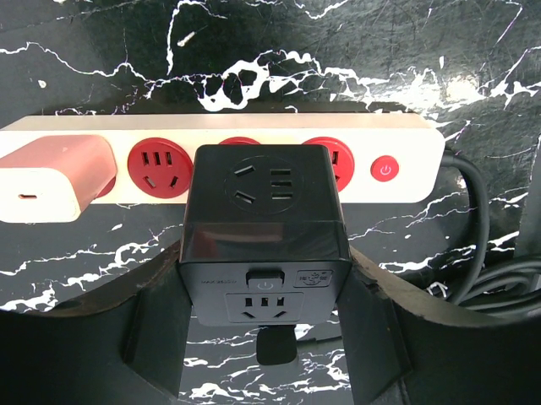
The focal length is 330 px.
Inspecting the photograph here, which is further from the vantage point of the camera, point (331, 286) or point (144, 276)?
point (331, 286)

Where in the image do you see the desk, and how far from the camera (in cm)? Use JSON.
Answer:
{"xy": [101, 51], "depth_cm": 17.9}

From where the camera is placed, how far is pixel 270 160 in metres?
0.14

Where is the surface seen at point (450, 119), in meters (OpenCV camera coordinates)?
(0.109, -0.053, 0.199)

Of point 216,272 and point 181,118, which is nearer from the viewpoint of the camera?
point 216,272

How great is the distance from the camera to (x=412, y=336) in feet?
0.23

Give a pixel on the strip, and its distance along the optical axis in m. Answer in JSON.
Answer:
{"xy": [406, 135], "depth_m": 0.174}

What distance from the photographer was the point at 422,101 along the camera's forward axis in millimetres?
194

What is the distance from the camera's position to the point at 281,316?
13.7 centimetres

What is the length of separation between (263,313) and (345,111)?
127 mm

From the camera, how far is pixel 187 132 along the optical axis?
0.17 m

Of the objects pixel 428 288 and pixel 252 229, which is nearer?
pixel 252 229

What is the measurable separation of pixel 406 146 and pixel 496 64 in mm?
72

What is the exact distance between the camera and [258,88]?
0.19 metres

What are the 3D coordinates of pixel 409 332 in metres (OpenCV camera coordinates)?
(0.030, 0.027, 0.071)

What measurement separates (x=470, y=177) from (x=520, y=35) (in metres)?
0.08

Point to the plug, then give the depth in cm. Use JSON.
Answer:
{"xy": [265, 228], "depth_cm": 11.5}

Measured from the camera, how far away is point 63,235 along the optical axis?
24.5cm

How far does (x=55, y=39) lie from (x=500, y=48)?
242 mm

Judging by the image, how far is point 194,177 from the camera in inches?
5.09
